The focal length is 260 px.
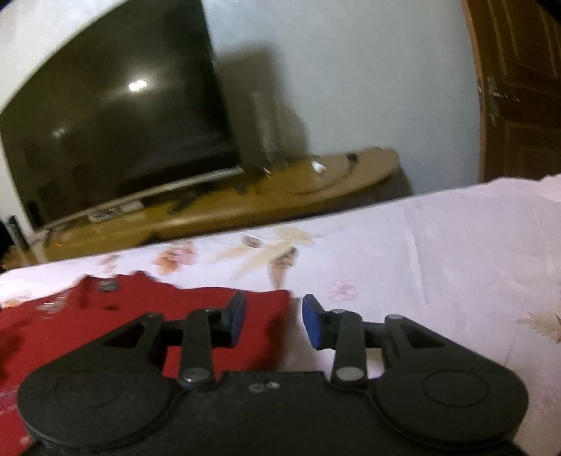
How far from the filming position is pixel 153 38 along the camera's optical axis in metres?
0.546

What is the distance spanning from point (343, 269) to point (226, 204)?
1.692ft

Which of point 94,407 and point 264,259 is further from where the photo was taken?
point 264,259

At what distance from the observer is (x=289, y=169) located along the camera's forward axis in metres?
0.851

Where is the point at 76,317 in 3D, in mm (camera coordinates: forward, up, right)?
(237, -101, -241)

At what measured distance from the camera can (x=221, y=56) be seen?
809mm

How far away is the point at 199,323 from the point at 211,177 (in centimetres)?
73.9

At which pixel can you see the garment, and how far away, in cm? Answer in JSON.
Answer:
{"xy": [149, 299], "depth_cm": 24.4}

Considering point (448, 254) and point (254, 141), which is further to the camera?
point (254, 141)

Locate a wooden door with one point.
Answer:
(519, 88)

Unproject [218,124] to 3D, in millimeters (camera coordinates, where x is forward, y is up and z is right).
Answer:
(692, 323, -157)

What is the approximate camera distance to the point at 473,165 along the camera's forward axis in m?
0.927

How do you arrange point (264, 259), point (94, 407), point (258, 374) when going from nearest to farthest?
1. point (94, 407)
2. point (258, 374)
3. point (264, 259)

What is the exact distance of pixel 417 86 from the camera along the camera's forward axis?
0.801 meters

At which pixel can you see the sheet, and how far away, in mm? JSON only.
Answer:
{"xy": [438, 263], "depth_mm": 206}

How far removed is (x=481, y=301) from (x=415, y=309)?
0.062 metres

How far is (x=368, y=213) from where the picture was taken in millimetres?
314

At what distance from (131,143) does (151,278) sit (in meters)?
0.666

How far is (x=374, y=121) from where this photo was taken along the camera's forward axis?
0.907 meters

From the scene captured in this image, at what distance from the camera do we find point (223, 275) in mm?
269
